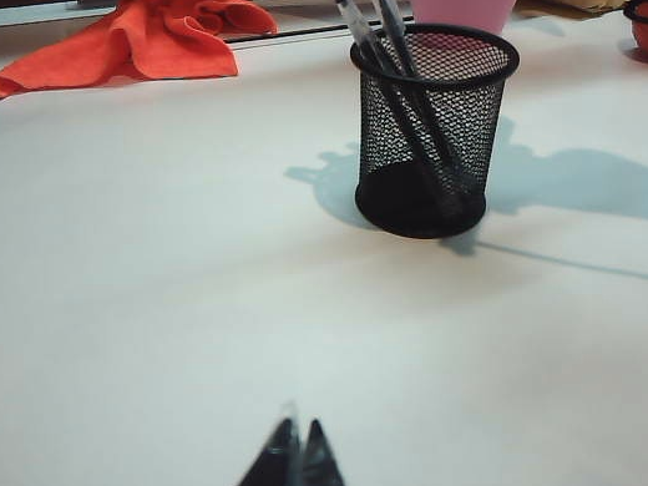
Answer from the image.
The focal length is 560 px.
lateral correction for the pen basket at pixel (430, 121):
right
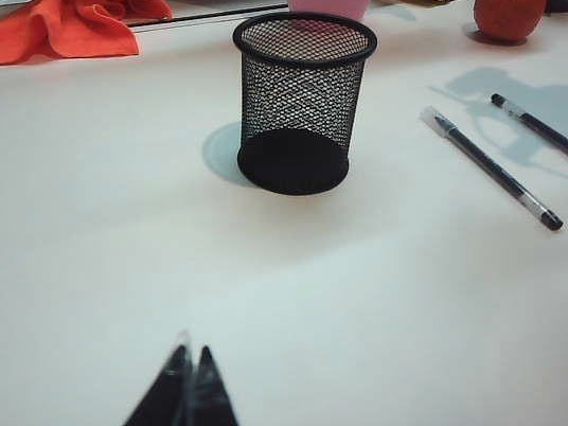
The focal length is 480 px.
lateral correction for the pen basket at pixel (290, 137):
right
